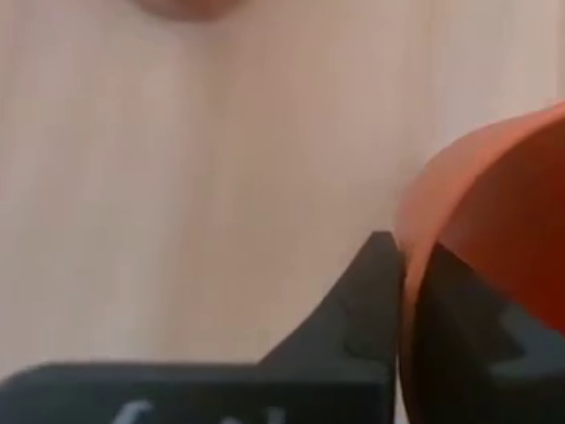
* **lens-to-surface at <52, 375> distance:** 4 centimeters
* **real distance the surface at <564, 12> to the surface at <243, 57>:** 17 centimeters
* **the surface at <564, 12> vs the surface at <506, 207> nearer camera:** The surface at <506, 207>
